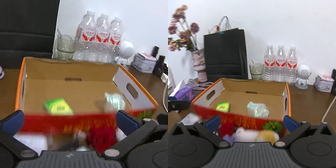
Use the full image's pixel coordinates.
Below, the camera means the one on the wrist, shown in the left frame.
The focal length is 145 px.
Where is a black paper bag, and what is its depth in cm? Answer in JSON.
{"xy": [21, 24], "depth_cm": 42.7}
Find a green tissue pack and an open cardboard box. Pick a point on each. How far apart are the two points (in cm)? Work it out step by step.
Green tissue pack: pixel (58, 106), depth ≈ 32.7 cm
Open cardboard box: pixel (71, 68), depth ≈ 45.9 cm
Gap across the image ≈ 9.9 cm
Depth gap = 45.9 - 32.7 = 13.2 cm
Total distance = √(gap across the image² + depth gap²) = √(9.9² + 13.2²) = 16.5 cm
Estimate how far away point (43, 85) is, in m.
0.426
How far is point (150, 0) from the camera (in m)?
0.558
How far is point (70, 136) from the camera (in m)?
0.280
